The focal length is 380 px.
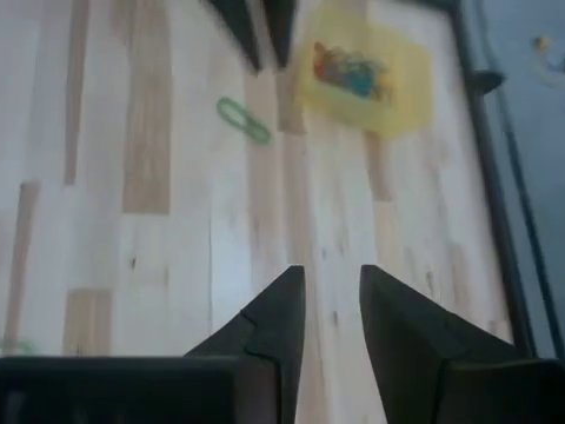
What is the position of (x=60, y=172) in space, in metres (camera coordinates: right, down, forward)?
(-0.217, -0.038, 0.381)

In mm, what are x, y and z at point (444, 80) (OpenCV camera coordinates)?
(277, -225, 646)

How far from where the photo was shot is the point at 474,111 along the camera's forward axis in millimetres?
647

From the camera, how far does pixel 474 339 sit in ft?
0.210

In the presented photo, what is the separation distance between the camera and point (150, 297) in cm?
38.2

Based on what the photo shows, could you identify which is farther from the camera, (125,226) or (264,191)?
(264,191)

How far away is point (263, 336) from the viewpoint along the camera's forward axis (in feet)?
0.216

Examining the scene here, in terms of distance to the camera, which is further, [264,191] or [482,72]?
[482,72]

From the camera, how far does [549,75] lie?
2411mm

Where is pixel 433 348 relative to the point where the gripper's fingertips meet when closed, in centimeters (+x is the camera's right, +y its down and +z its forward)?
(1.0, 0.3, -4.7)

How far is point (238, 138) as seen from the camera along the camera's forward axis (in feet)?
1.529

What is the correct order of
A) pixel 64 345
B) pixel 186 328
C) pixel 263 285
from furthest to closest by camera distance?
pixel 263 285
pixel 186 328
pixel 64 345

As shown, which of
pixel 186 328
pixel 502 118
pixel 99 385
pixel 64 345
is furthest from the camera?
pixel 502 118

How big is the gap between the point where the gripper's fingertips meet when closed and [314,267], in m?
0.355

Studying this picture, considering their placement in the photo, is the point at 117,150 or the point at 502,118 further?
the point at 502,118

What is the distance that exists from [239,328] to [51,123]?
1.333 feet

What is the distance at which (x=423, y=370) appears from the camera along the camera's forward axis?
0.213 ft

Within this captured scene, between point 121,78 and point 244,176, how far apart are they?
0.172 metres

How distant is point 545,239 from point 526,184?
12.16 inches

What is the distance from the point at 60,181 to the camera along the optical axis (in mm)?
379

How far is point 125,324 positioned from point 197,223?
122 millimetres

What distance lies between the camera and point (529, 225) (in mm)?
1935

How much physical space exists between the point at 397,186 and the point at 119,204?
36.2 centimetres

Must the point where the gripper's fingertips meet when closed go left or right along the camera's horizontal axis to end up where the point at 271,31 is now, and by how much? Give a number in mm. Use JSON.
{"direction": "left", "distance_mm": 21}

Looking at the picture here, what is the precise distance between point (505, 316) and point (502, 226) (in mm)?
138

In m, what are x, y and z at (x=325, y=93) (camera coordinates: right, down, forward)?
(0.054, -0.147, 0.476)

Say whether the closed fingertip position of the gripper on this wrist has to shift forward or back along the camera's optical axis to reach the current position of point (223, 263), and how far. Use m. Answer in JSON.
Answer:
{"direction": "forward", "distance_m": 0.310}
